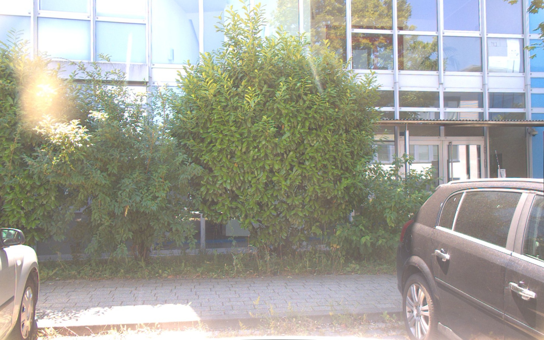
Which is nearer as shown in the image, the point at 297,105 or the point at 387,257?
the point at 297,105

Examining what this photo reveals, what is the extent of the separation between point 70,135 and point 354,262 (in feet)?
14.9

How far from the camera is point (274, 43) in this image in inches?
257

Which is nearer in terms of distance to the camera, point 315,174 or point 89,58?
point 315,174

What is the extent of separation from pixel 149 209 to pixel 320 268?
264 cm

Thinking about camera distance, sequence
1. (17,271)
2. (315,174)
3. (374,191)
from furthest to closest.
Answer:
(374,191), (315,174), (17,271)

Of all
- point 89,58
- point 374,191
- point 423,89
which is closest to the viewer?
point 374,191

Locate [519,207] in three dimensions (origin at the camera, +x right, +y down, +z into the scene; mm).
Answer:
(1671, 261, 3144)

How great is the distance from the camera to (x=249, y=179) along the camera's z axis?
6630 millimetres

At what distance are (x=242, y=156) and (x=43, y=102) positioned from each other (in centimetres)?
283

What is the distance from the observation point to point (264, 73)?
22.0 ft

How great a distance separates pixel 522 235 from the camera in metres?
2.99

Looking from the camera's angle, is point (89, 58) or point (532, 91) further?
point (532, 91)

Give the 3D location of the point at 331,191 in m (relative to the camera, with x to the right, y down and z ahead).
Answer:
(0.83, 0.35, 6.94)

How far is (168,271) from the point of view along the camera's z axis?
660cm

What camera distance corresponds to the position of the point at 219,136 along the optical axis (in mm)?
6573

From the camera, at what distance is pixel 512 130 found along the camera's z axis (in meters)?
12.6

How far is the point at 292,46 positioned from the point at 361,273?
342cm

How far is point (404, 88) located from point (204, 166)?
6.34 m

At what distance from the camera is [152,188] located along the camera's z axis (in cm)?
632

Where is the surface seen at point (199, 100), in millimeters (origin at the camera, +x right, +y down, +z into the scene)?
(-1151, -958, 6858)

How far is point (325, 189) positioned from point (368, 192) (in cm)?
83

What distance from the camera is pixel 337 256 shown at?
7.32m
